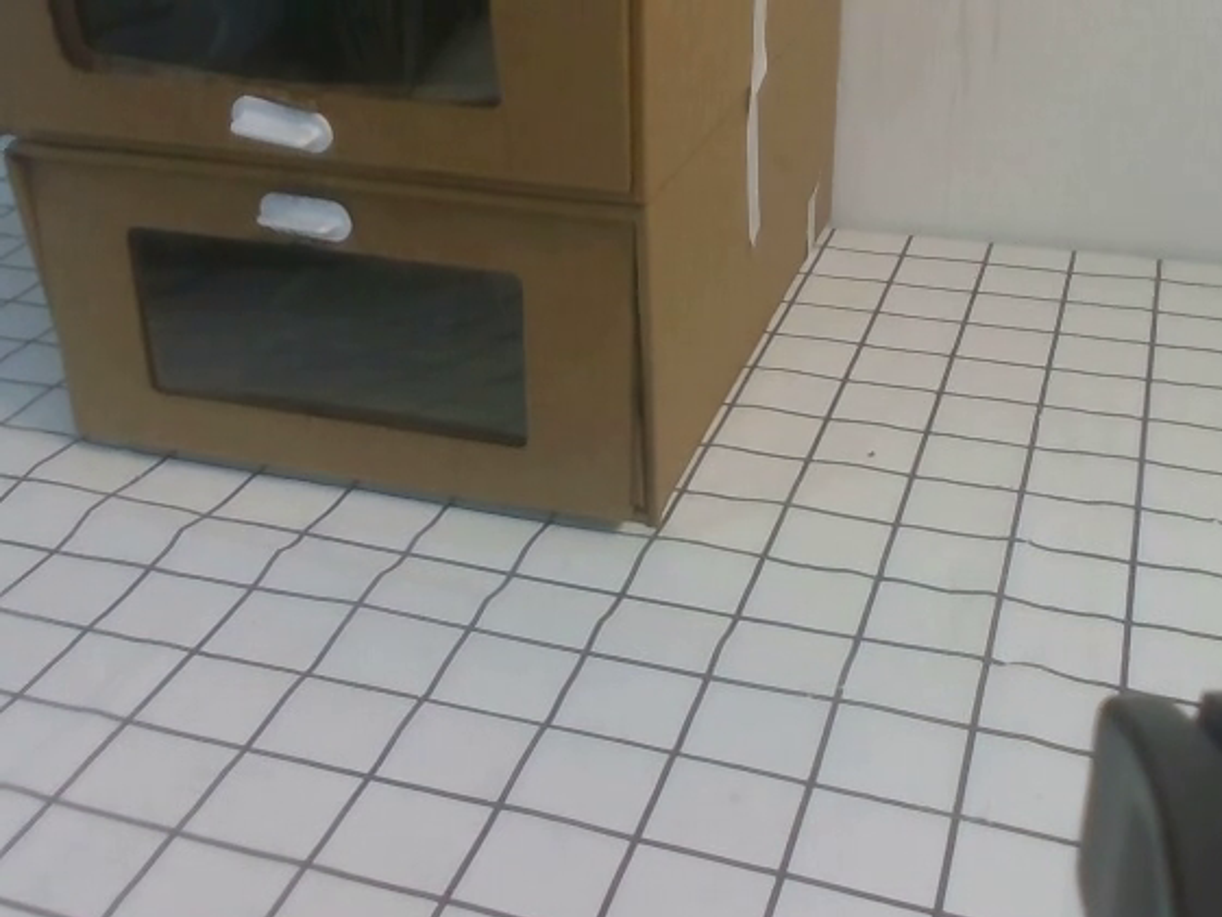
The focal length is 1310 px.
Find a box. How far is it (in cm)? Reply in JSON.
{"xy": [423, 338], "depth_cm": 53.0}
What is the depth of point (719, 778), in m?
0.438
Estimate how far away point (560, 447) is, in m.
0.539
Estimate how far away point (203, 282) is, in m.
0.547
